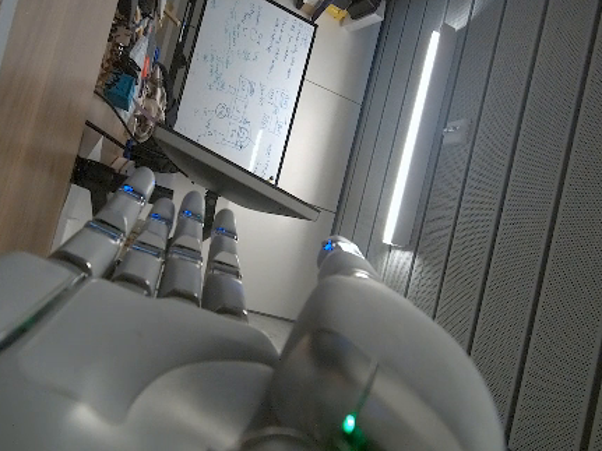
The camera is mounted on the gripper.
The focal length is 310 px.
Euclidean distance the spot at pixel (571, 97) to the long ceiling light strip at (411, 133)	2.2 feet
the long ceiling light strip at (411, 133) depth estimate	6.5 feet
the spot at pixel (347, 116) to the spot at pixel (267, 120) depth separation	1.9 feet
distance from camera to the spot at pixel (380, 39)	9.2 feet
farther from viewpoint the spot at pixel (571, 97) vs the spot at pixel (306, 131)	the spot at pixel (306, 131)
